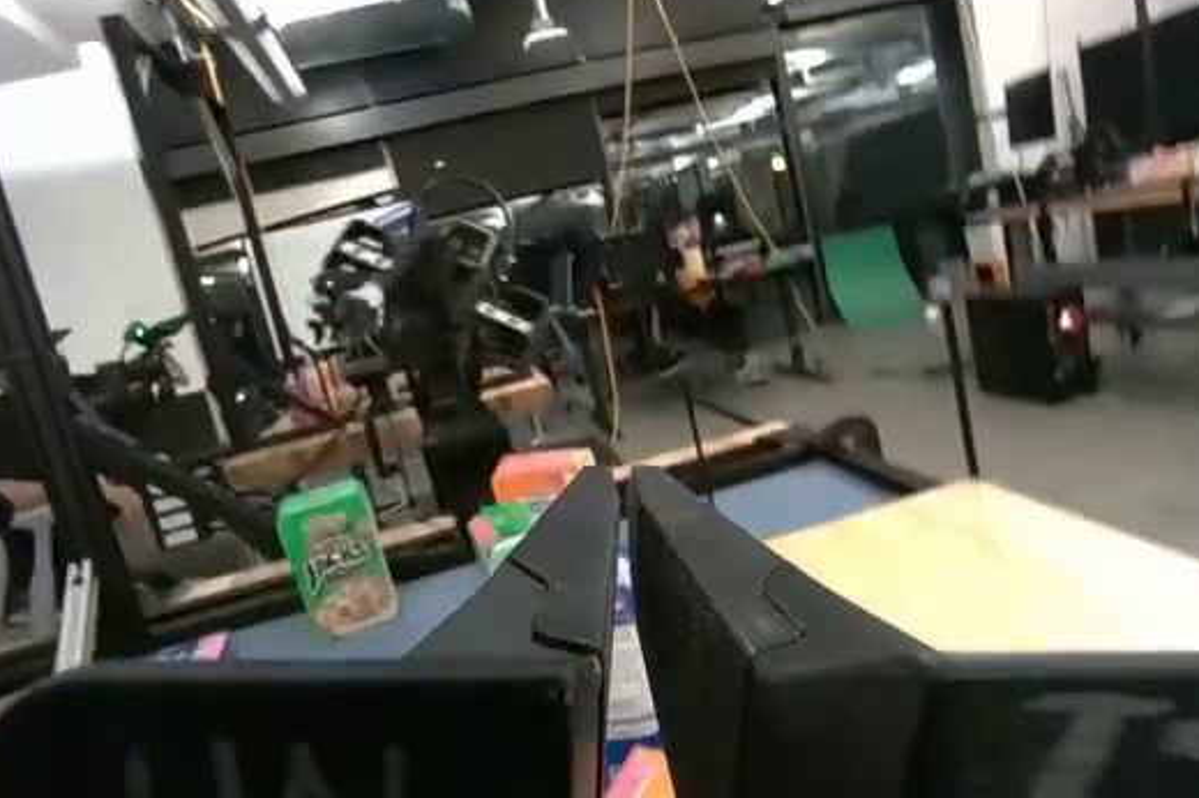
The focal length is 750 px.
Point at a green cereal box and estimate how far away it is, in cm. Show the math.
Location: (328, 522)
Opposite edges: (293, 574), (381, 544)
Apparent size = √((381 − 293)² + (574 − 544)²) = 93 px
True size ≈ 7.8 cm
Depth = focal length × true size ÷ apparent size = 750 × 7.8 ÷ 93 = 62.9 cm
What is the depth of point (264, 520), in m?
0.862
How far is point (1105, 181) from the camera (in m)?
3.453
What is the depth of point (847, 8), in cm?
397.4
